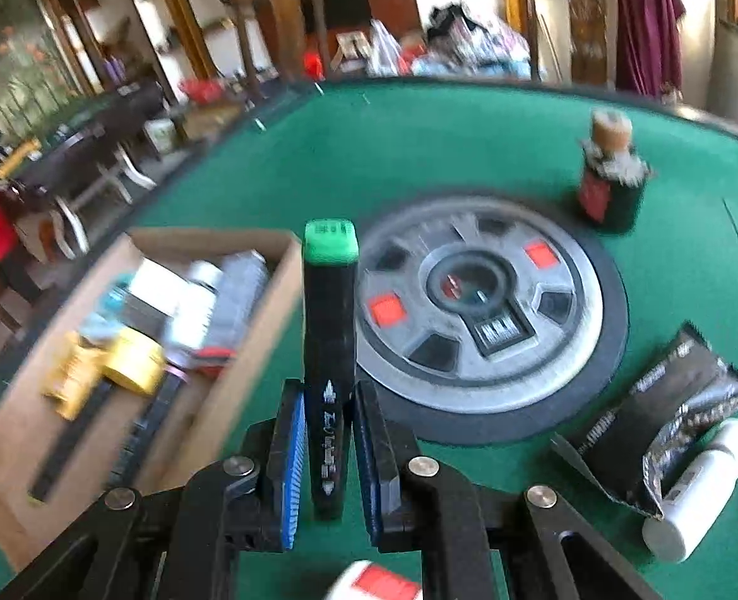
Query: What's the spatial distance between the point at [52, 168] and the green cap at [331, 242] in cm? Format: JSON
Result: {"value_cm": 172.0}
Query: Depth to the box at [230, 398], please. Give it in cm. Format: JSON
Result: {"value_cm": 21.3}
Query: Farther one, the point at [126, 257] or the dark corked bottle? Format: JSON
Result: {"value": "point at [126, 257]"}
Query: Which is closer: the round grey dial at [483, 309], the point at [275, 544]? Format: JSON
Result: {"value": "point at [275, 544]"}
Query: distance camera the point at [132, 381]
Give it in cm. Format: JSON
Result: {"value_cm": 21.5}
